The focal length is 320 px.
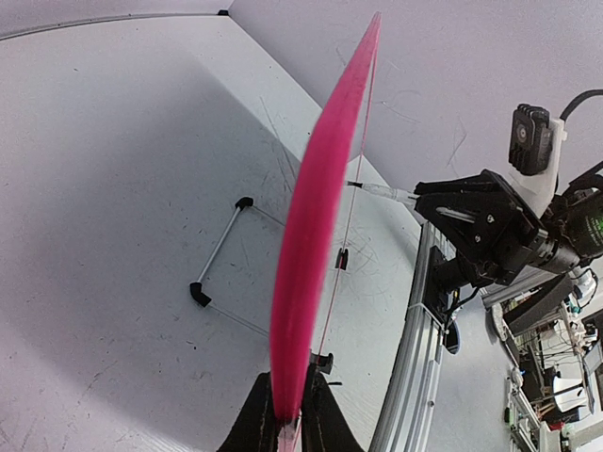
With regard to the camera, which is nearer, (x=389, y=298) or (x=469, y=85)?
(x=389, y=298)

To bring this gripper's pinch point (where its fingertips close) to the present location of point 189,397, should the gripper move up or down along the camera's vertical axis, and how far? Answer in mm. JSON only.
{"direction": "down", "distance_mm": 102}

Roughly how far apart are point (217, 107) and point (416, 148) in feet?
1.52

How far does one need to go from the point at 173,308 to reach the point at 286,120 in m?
0.41

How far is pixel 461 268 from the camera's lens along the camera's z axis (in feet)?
1.88

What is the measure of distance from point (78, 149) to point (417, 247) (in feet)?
2.16

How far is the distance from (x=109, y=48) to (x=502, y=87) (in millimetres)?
733

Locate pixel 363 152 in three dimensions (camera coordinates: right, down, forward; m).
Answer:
(0.169, -0.165, 0.753)

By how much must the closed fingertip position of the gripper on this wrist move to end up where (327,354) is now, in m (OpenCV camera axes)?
(0.040, 0.106, 0.260)

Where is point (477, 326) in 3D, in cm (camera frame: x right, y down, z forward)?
(46.6, 26.9, 69.2)

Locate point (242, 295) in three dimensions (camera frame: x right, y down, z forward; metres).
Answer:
(-0.054, 0.079, 0.331)

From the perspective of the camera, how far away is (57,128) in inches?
10.67

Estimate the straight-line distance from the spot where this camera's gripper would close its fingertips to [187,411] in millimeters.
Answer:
199

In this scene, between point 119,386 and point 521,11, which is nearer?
point 119,386

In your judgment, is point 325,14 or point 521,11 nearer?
point 521,11

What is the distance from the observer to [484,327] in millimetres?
723

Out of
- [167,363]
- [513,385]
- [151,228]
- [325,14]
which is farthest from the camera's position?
[513,385]

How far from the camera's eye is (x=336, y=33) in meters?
0.64

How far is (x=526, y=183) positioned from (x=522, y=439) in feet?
2.70

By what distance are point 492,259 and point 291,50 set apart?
0.67 metres

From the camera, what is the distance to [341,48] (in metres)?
0.65

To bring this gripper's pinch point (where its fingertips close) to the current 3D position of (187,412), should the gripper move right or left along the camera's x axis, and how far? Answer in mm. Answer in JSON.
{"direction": "left", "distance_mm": 91}

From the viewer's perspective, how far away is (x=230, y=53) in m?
0.58

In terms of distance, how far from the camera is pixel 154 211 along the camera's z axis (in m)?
0.31

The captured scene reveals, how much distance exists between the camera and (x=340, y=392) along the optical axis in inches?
13.44

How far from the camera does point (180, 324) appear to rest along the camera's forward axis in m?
0.27

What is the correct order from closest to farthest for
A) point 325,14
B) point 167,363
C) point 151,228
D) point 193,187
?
point 167,363 → point 151,228 → point 193,187 → point 325,14
